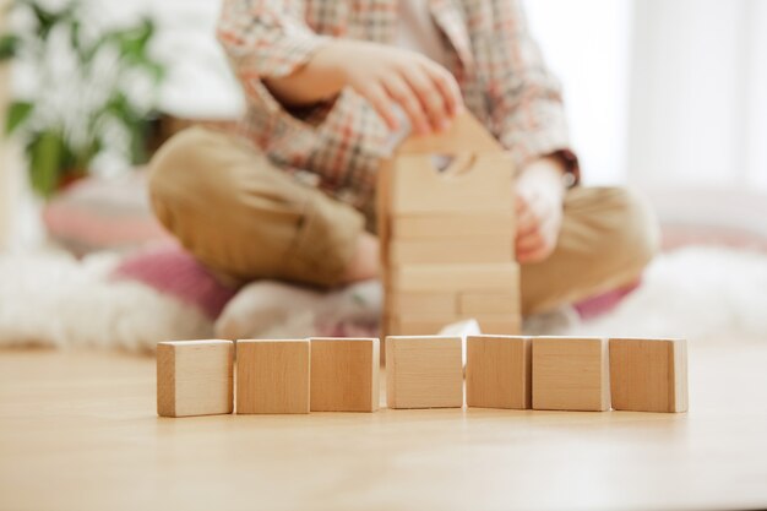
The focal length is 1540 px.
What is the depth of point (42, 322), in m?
1.452
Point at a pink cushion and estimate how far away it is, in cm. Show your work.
Pixel: (103, 216)
Endpoints: (43, 219), (152, 213)
Apparent size = sqrt((152 - 43)^2 + (219 - 213)^2) = 109 px
Actual size: about 15.9 cm
Distance = focal length * actual size / apparent size = 1540 * 15.9 / 109 = 224.6 cm
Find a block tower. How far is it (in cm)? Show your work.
Pixel: (449, 233)
Endpoints: (446, 324), (461, 115)
Apparent size = sqrt((461 - 446)^2 + (324 - 115)^2) = 210 px
Actual size: about 17.5 cm
Distance = focal length * actual size / apparent size = 1540 * 17.5 / 210 = 128.3 cm
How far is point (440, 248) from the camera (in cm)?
129.2
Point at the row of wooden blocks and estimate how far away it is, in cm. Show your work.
Pixel: (422, 373)
Endpoints: (157, 376), (686, 373)
Apparent size = sqrt((686 - 157)^2 + (376 - 373)^2) = 529 px
Actual size: about 34.8 cm
Distance = focal length * actual size / apparent size = 1540 * 34.8 / 529 = 101.3 cm
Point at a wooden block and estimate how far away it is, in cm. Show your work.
Pixel: (455, 277)
Endpoints: (389, 281), (517, 276)
Apparent size = sqrt((517 - 389)^2 + (281 - 276)^2) = 128 px
Actual size: about 10.8 cm
Distance = focal length * actual size / apparent size = 1540 * 10.8 / 128 = 129.9 cm
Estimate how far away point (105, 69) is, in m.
2.669
